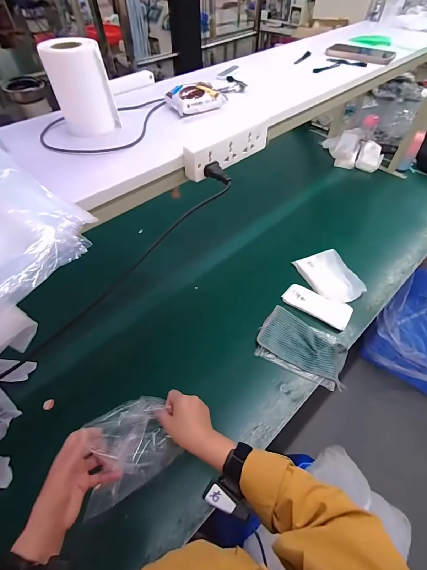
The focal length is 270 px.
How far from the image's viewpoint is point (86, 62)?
40.0 cm

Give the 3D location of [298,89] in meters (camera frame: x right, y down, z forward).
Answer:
(0.184, -0.424, 0.595)

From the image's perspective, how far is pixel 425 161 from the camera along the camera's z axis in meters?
1.285

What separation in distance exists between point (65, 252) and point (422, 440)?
1.730 meters

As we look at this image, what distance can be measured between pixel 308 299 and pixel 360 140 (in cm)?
102.2

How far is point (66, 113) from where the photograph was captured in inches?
17.44

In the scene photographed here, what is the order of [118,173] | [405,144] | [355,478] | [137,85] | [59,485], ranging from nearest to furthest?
[59,485] → [118,173] → [137,85] → [355,478] → [405,144]

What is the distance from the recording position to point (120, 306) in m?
0.793

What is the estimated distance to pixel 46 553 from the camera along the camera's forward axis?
1.092 feet

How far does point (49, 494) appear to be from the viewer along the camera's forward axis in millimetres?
350

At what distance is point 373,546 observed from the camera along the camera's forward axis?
0.896 feet

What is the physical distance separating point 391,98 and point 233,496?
231.4cm

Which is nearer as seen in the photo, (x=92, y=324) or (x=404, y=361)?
(x=92, y=324)

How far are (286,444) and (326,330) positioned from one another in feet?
2.457

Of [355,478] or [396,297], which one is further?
[396,297]

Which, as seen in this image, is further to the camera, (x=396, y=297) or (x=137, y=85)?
(x=396, y=297)

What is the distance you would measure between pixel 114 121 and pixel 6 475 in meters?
0.719

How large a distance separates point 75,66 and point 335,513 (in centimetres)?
69.5

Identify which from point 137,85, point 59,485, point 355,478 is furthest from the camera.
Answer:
point 355,478

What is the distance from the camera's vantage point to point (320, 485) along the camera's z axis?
1.211 ft

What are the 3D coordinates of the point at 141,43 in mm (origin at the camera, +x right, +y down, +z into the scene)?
(-501, -1685, 1915)

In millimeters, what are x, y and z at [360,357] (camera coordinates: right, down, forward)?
(808, 399, 1501)

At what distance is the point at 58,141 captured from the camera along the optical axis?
1.496ft
